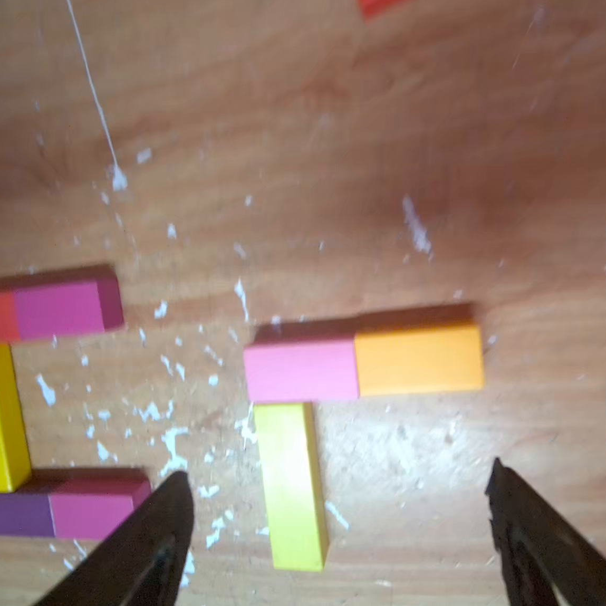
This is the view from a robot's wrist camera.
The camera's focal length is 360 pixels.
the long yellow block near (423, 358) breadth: 30 millimeters
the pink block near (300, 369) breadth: 30 millimeters
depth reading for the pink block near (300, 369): 186 millimeters
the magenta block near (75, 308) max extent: 65 millimeters
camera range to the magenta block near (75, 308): 207 millimeters
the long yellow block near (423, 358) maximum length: 61 millimeters
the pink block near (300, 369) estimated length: 59 millimeters
